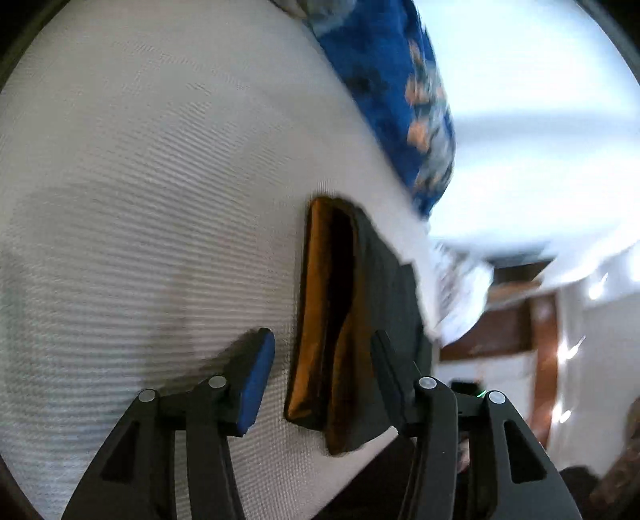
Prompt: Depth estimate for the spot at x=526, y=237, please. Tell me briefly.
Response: Estimated at 1070 mm.

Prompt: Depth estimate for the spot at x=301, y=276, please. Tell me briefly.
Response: Estimated at 175 mm.

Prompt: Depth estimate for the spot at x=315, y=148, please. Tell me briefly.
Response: Estimated at 212 mm.

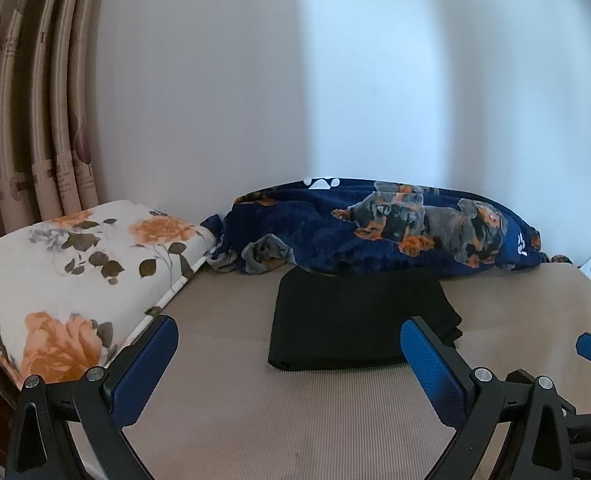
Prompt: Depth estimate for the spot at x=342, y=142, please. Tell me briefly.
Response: Estimated at 615 mm.

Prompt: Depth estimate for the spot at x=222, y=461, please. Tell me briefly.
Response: Estimated at 209 mm.

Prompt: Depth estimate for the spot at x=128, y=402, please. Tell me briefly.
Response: Estimated at 60 mm.

